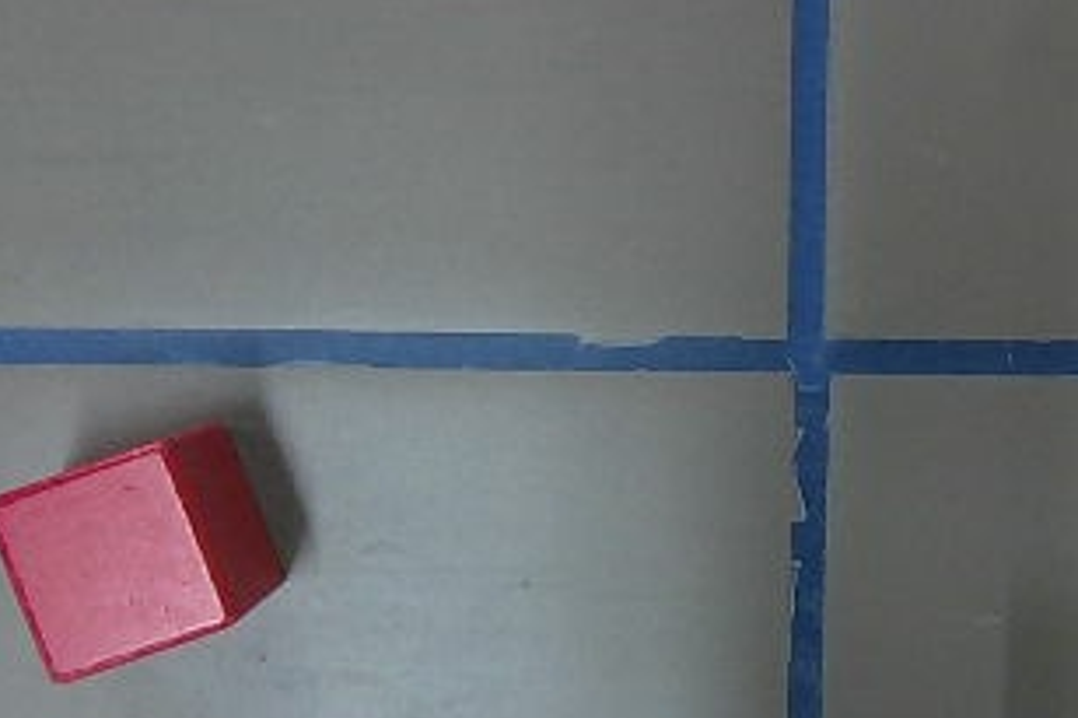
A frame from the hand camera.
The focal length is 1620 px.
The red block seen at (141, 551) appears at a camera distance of 40 cm.
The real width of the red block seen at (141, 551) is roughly 6 cm.
